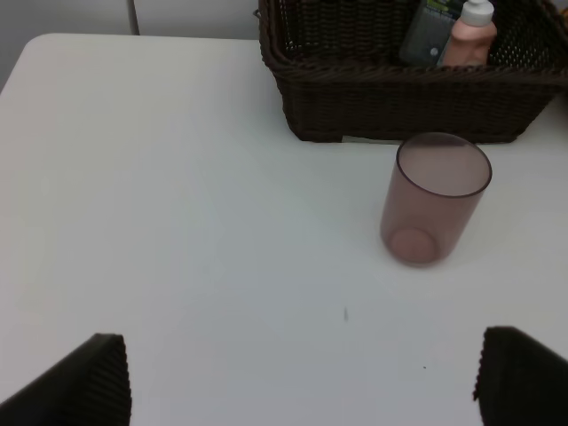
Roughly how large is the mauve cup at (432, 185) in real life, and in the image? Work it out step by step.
True size ≈ 10.8 cm
Edge pixels: (394, 257), (459, 136)
Size in pixels = √((459 - 394)² + (257 - 136)²) = 137 px
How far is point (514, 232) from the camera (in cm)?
47.5
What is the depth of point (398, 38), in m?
0.624
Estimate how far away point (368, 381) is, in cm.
38.0
